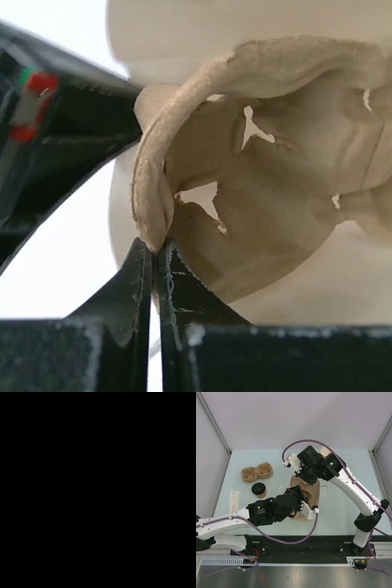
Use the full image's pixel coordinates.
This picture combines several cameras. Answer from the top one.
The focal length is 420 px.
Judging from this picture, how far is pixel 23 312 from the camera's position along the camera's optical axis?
64.5 centimetres

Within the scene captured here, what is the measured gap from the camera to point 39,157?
0.474 ft

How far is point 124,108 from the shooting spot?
0.176m

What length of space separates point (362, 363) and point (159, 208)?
0.095 meters

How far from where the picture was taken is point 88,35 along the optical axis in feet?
2.151

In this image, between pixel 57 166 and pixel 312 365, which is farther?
pixel 57 166

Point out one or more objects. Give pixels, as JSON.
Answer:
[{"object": "pulp tray", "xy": [298, 158]}]

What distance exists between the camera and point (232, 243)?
0.166 metres

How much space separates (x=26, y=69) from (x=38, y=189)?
0.179 ft

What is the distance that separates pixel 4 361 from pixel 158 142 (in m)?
0.090

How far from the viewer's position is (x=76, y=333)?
3.3 centimetres

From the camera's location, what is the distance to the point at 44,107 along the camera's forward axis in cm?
12.9

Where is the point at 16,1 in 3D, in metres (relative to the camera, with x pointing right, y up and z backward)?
(-0.267, 0.290, -0.600)

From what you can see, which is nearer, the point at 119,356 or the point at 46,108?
the point at 119,356

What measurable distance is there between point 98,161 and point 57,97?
49 millimetres

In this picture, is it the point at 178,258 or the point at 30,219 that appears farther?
the point at 30,219

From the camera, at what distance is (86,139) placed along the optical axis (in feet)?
0.540

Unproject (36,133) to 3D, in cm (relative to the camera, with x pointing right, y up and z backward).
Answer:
(-5.2, 2.1, -13.4)
